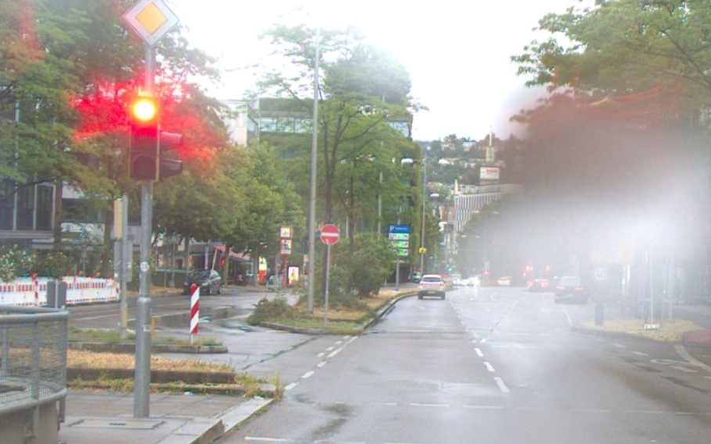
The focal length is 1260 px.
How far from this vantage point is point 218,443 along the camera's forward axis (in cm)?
1191

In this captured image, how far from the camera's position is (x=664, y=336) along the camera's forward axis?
36748 mm

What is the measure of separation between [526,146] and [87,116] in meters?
28.9

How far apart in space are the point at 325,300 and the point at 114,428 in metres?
36.8

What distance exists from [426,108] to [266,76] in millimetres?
6331

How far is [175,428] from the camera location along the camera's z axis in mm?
11758

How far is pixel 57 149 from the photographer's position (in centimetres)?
5600

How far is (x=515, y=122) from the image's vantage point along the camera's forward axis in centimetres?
4713

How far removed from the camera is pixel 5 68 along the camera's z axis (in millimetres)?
57350

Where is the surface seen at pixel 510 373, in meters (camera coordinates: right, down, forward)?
(2.78, 2.59, 22.40)

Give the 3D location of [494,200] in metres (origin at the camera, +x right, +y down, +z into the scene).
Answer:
(4.61, -0.70, 41.63)

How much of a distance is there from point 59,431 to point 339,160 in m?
48.2

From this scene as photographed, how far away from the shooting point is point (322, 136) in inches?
2014

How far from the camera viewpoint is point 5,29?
5338 cm

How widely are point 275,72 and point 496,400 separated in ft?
110

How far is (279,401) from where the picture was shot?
16.6 metres

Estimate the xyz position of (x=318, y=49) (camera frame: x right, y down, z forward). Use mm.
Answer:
(-1262, -5755, 44925)

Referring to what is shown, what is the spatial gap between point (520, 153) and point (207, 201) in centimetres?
4138
